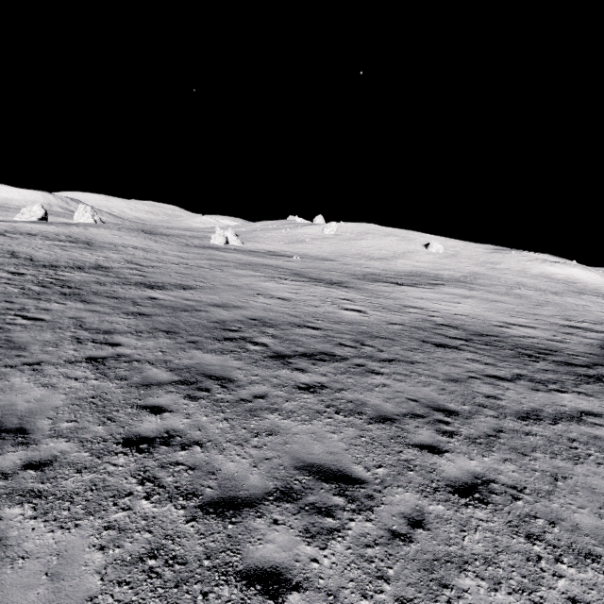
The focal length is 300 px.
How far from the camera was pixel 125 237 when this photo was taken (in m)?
44.0

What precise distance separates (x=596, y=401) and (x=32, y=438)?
14.8 metres

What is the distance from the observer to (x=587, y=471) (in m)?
6.16

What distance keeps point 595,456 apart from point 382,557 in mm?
6147

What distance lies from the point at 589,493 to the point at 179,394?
8386mm

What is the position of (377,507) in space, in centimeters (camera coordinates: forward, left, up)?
(467, -118, -318)

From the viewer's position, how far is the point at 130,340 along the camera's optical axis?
9852 millimetres

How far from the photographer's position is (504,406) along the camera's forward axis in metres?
8.55

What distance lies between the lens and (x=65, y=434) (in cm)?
536

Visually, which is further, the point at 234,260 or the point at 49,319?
the point at 234,260

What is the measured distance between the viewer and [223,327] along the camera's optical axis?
1227 cm

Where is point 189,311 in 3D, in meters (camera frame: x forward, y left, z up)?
(13.92, 5.20, -0.46)

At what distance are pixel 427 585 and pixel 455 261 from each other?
62011 millimetres

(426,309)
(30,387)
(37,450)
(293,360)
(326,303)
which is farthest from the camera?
(426,309)

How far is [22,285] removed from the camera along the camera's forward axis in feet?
48.1

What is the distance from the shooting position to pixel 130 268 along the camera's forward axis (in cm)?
2331

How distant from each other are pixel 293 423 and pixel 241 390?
5.82ft

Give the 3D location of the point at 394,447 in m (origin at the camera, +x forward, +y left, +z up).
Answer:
(6.13, -1.87, -2.96)

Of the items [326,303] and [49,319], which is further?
[326,303]

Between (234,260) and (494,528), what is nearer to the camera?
(494,528)

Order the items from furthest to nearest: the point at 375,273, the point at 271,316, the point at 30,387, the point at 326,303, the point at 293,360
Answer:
1. the point at 375,273
2. the point at 326,303
3. the point at 271,316
4. the point at 293,360
5. the point at 30,387

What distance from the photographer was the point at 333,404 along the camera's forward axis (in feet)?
24.6

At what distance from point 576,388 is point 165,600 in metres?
13.3
